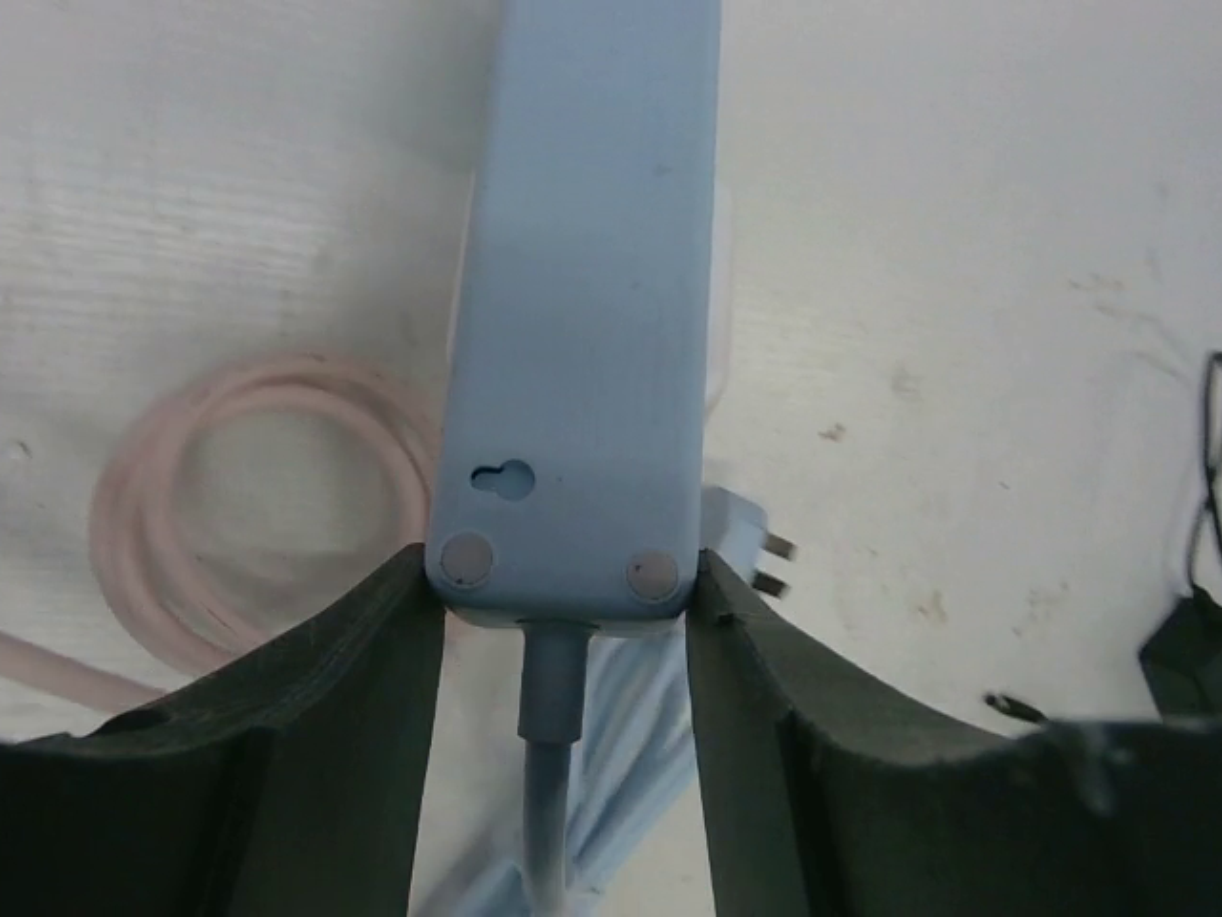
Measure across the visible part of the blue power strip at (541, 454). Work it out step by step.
Real size ≈ 4.0 cm
Endpoints: (442, 451), (699, 461)
Size in pixels = √((699 - 442)² + (461 - 451)²) = 257 px
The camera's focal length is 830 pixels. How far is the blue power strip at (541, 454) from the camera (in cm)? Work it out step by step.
Depth = focal length · real size / size in pixels = 830 · 4.0 / 257 = 12.9 cm
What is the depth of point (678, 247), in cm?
13.8
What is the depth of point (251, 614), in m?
0.23
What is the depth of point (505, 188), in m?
0.14
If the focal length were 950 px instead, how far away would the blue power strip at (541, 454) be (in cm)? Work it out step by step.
Depth = focal length · real size / size in pixels = 950 · 4.0 / 257 = 14.8 cm
